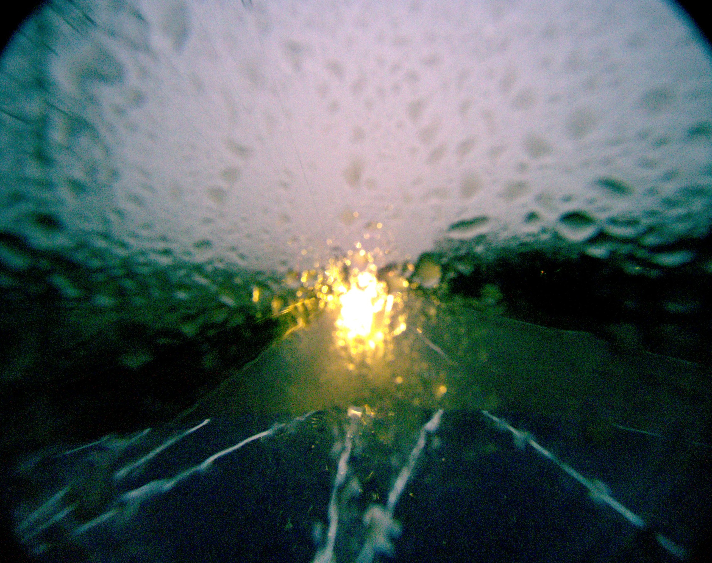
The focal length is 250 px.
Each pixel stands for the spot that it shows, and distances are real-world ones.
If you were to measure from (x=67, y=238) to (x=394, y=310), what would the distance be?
604 inches

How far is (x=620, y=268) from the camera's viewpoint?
10606 millimetres

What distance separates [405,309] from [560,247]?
9156mm

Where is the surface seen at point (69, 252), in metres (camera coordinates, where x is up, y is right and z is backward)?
(1.15, -10.44, -9.07)

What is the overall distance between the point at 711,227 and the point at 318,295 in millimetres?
20576

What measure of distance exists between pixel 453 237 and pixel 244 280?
103 feet

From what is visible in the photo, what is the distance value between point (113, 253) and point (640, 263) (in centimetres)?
2255

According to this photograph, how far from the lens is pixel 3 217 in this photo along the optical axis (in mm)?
7833

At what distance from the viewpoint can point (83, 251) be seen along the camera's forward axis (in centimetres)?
1080

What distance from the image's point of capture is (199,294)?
5672 millimetres

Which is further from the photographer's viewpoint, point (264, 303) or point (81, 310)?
point (81, 310)

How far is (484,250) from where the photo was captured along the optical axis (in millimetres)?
27277

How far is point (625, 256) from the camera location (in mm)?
12794

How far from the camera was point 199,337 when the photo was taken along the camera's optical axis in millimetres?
5108

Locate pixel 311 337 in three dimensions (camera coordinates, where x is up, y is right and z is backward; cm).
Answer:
(-162, -141, -768)

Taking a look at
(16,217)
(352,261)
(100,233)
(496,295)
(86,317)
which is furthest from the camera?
(352,261)

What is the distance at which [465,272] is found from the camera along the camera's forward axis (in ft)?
86.2

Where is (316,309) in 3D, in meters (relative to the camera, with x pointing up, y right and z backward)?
(-1.54, -2.50, -15.34)

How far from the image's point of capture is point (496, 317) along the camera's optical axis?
10.5m

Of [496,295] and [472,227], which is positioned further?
[472,227]

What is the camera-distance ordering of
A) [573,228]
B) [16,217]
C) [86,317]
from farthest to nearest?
[86,317]
[573,228]
[16,217]

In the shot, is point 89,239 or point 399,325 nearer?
point 399,325

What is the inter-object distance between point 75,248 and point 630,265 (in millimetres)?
21519
